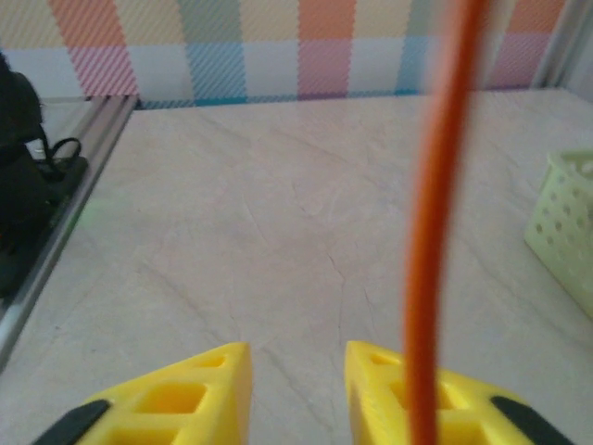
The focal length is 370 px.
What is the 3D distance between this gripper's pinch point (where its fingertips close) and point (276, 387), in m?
0.144

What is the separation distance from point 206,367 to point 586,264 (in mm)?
284

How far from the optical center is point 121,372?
0.228m

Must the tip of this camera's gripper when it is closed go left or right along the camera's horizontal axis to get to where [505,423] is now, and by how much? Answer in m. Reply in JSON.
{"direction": "right", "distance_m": 0.032}

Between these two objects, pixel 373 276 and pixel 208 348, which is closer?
pixel 208 348

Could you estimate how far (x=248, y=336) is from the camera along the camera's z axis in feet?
0.816

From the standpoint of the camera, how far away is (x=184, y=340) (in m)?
0.246

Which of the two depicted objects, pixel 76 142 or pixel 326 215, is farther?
pixel 76 142

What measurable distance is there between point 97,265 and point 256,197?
0.157 m

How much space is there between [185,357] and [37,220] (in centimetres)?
20.7

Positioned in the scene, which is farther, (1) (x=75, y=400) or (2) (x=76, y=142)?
(2) (x=76, y=142)

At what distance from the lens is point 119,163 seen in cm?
42.4

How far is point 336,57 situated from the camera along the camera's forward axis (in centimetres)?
59.1

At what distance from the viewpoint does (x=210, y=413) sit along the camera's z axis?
6.1 centimetres

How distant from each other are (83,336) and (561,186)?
1.165 feet

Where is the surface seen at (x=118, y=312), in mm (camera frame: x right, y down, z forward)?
(-127, 65, 263)

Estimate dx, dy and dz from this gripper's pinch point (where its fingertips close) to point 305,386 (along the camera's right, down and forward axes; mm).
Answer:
(7, 64, 129)

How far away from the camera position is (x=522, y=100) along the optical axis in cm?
56.7

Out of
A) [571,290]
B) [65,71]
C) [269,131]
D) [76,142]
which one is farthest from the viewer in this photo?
[65,71]

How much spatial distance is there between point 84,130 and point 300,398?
45.8 cm

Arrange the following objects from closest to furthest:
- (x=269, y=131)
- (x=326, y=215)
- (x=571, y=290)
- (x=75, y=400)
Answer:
(x=75, y=400)
(x=571, y=290)
(x=326, y=215)
(x=269, y=131)

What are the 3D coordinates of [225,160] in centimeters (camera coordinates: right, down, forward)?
(-7.8, -7.4, 42.9)

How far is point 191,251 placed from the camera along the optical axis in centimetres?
31.2

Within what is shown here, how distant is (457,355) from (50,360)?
0.870ft

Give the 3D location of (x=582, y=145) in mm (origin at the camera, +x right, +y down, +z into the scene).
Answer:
(367, -99, 456)

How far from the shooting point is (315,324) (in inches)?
10.07

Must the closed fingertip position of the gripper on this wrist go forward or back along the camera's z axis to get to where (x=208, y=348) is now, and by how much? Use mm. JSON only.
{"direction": "forward", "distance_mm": 148}
